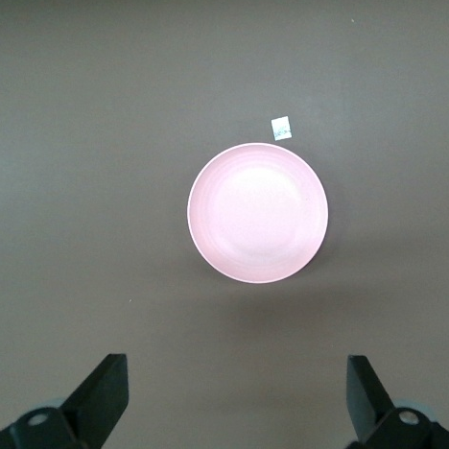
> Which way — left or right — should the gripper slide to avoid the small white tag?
left
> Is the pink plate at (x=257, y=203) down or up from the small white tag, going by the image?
down
